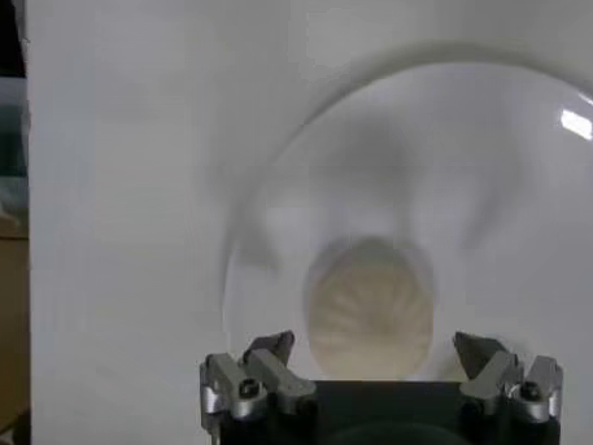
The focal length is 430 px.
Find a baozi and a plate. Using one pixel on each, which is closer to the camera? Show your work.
Baozi: at (370, 308), depth ≈ 25.5 cm
Plate: at (558, 232), depth ≈ 29.6 cm
Comparison: 25.5 < 29.6
Answer: baozi
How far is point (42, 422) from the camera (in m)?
0.272
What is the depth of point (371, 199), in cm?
27.9
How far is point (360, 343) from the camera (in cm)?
25.3
